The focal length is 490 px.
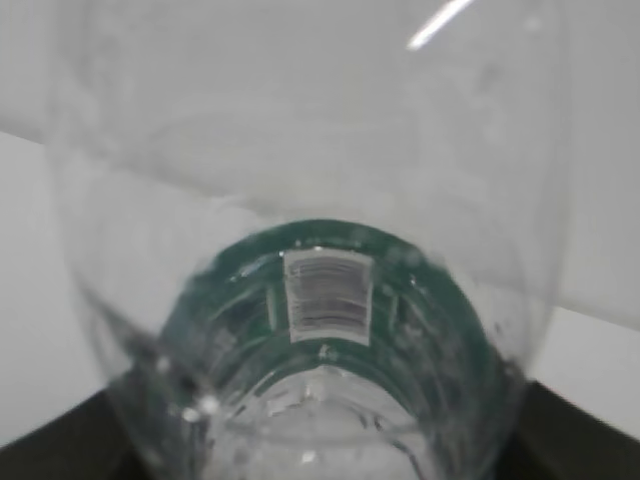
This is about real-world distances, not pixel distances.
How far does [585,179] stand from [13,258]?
0.432 metres

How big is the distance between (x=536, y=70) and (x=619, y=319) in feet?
0.813

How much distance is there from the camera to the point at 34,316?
29.2cm

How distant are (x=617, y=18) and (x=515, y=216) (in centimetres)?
16.5

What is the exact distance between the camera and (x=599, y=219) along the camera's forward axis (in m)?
0.420

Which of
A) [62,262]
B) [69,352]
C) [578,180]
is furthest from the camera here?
[578,180]

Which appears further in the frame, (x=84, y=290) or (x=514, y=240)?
(x=514, y=240)

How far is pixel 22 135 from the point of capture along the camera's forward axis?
1.561 ft

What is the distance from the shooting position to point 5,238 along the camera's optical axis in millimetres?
342

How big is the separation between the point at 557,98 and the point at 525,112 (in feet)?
0.081

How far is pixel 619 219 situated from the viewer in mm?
417

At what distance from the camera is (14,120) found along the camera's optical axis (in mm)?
469

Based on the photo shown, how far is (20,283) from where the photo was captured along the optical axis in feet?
1.022

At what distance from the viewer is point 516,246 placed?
0.435 meters

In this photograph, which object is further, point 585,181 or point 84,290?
point 585,181

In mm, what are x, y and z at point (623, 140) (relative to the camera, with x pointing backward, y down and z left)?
(-385, -78, -238)

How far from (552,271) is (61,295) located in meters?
0.394

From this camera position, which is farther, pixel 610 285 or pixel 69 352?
pixel 610 285

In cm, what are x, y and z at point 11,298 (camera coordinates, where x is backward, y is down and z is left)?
(-30.0, 3.5, 18.5)

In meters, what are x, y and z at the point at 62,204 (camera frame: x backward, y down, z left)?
(-0.391, -0.028, 0.203)

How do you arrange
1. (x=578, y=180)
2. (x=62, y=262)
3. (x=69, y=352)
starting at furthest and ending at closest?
1. (x=578, y=180)
2. (x=62, y=262)
3. (x=69, y=352)

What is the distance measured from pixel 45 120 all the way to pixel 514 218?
43.6 cm

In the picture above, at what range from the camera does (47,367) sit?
0.266 metres
